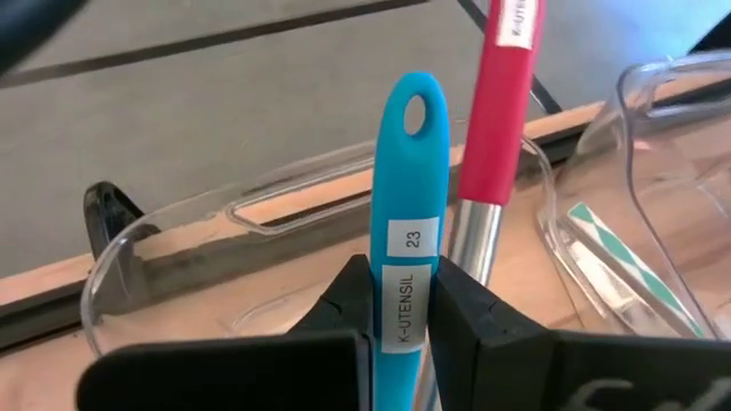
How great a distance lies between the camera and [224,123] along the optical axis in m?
1.211

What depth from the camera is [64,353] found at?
194 mm

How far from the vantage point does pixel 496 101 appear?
0.135m

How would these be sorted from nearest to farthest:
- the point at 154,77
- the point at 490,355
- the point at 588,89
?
the point at 490,355 < the point at 154,77 < the point at 588,89

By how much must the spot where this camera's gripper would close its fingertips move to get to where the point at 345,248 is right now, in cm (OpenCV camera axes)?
(-2.4, 0.6, 12.4)

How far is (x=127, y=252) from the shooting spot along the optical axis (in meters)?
0.197

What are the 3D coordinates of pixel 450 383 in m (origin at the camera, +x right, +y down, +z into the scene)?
(0.015, 0.033, 0.069)

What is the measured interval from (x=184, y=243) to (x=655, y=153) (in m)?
0.349

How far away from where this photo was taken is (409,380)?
89 mm

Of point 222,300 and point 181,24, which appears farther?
point 181,24

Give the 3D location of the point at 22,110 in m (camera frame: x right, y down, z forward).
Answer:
(-1.097, -0.314, 1.163)

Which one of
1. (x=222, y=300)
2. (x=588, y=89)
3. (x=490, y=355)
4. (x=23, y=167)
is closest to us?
(x=490, y=355)

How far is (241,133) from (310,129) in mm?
221

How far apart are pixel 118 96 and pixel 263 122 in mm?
496

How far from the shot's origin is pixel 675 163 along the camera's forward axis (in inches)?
11.27

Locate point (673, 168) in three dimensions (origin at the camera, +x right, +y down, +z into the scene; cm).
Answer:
(23.7, -3.2, 28.4)

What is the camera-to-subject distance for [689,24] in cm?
163.1

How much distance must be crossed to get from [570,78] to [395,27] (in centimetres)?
71.4

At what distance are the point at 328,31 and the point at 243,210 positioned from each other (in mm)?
1420

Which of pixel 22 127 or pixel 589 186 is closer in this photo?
pixel 589 186

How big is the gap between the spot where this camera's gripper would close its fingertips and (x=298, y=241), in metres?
0.133

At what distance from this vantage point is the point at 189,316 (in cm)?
20.8

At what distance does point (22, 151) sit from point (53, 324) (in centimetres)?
126.7

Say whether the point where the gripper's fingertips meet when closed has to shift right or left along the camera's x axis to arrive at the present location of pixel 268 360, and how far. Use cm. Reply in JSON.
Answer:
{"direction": "left", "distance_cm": 1.9}

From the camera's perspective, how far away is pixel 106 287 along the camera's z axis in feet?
0.631

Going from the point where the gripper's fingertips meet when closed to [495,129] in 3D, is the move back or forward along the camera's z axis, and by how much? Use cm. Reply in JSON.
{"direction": "forward", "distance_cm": 2.6}

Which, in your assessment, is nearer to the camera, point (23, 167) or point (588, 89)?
point (23, 167)
